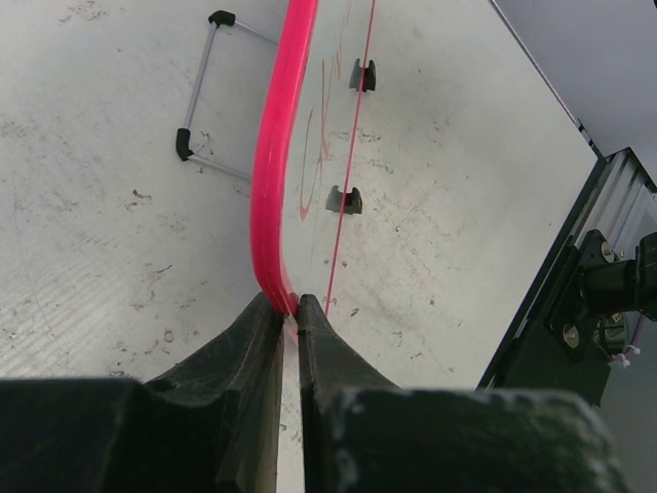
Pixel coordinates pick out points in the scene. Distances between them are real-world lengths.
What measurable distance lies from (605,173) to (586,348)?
0.975ft

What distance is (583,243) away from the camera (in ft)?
2.020

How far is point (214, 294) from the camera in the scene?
343 millimetres

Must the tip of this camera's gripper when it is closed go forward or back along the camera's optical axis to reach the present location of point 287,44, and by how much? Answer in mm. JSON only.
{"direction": "back", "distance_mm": 53}

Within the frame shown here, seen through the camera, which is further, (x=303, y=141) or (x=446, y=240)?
(x=446, y=240)

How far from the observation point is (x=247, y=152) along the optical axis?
15.18 inches

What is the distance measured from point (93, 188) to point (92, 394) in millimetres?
324

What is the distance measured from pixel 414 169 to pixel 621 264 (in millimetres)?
287

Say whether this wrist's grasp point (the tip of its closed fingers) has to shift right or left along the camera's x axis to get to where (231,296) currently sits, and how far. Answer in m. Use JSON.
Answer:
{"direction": "left", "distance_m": 0.064}

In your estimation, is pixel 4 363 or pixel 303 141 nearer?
pixel 4 363

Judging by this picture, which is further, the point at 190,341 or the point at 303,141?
the point at 303,141

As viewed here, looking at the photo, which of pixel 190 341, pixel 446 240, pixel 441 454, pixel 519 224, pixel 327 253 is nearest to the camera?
pixel 441 454

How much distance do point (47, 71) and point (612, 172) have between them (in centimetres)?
75.1

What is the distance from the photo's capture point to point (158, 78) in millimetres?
359

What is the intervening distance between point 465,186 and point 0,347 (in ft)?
1.542

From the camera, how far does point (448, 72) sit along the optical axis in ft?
1.841

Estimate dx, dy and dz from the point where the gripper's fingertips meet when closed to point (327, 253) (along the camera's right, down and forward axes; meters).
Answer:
(0.013, -0.013, 0.259)

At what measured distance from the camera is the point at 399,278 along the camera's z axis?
1.461ft

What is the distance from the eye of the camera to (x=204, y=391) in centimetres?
6.9

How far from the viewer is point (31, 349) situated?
27.2cm

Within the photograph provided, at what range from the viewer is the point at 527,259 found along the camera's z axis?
55.9cm

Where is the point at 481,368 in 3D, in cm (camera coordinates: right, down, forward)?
(16.2, 12.9, 47.8)

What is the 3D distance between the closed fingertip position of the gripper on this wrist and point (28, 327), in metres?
0.223

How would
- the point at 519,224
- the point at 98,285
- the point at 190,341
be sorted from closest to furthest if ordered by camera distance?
1. the point at 98,285
2. the point at 190,341
3. the point at 519,224

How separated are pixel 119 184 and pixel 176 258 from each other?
0.069m

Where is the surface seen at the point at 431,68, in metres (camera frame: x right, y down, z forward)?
(0.124, -0.215, 0.545)

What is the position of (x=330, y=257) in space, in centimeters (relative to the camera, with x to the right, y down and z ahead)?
(0.1, 1.0, 40.8)
